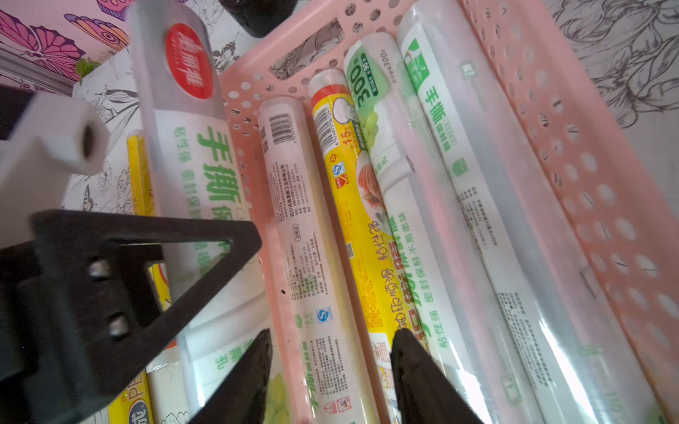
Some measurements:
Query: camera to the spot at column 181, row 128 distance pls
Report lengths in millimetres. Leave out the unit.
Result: 123
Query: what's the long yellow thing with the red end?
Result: it's a packaged roll that looks like cling wrap or food bags.
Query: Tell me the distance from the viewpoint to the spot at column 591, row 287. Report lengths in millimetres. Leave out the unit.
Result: 118
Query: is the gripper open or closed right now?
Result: open
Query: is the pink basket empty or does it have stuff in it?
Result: has rolls in it
